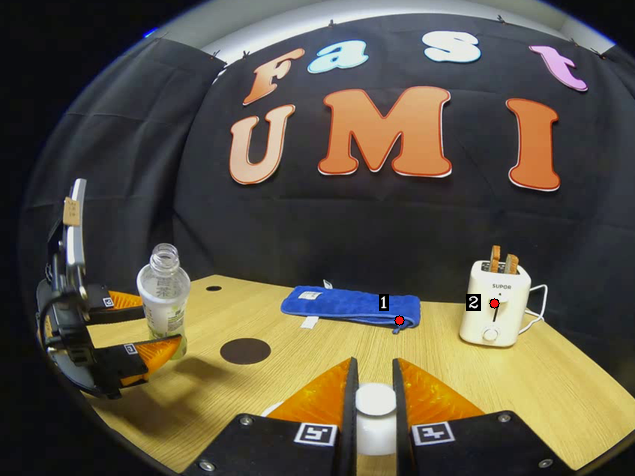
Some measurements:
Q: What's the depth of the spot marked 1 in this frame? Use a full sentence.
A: From the viewpoint of this photo, the spot marked 1 is 43 centimeters away.
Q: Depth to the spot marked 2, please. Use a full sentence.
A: The estimated depth of the spot marked 2 from the camera is 29 centimeters.
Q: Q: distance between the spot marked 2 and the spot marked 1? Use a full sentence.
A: The spot marked 2 and the spot marked 1 sit about 20 centimeters from each other.
